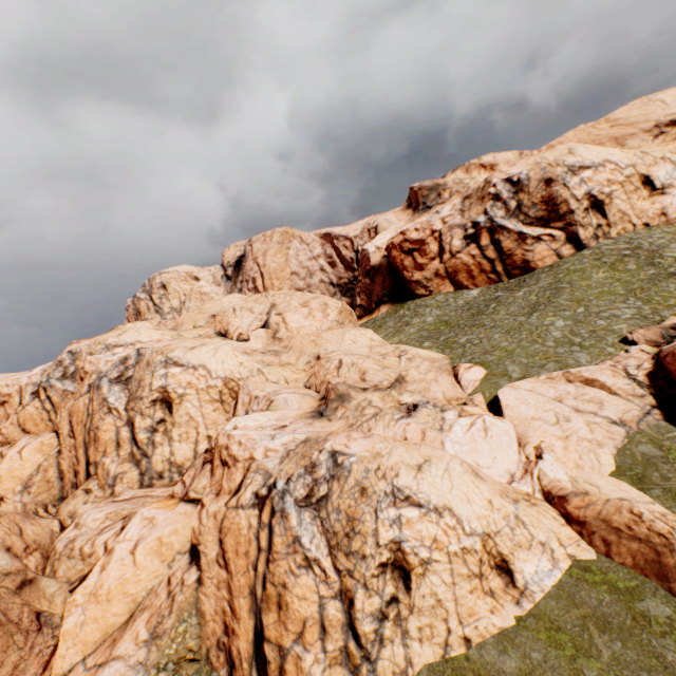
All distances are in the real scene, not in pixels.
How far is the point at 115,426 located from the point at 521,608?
33180 mm

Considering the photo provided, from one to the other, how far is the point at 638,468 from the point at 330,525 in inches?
632

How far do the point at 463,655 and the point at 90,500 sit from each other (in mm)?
31283

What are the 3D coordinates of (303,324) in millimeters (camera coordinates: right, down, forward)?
(-5011, -1927, 49344)

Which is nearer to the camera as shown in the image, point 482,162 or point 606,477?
point 606,477

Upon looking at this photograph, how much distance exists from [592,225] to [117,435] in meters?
57.8

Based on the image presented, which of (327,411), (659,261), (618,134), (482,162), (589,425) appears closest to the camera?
(589,425)

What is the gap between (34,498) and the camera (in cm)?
3403

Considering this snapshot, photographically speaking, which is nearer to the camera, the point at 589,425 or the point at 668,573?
the point at 668,573

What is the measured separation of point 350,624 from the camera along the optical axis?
1267 centimetres

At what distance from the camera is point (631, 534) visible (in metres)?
13.5

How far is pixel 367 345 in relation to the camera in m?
37.4

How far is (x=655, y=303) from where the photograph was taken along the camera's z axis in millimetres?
29031

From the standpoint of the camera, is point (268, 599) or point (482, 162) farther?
point (482, 162)

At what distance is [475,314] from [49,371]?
54466 mm

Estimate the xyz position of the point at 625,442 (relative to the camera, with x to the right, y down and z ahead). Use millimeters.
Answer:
(16299, 5892, 19141)

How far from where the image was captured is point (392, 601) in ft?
42.4

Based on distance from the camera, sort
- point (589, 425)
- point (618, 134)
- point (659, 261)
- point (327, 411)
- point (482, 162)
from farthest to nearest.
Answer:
1. point (482, 162)
2. point (618, 134)
3. point (659, 261)
4. point (327, 411)
5. point (589, 425)

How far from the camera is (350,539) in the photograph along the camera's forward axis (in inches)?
540

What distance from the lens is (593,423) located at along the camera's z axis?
67.4ft

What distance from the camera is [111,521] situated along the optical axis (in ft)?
74.5

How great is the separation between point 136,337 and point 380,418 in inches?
1562

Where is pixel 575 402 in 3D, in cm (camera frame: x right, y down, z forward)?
(1534, 420, 2186)
